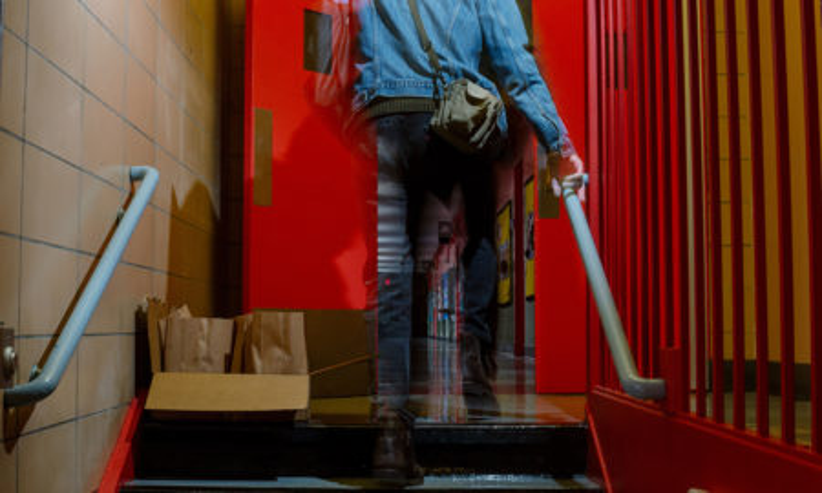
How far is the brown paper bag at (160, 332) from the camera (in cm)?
188.0
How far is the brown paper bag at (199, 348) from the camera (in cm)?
190.1
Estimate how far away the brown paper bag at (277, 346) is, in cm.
193.6
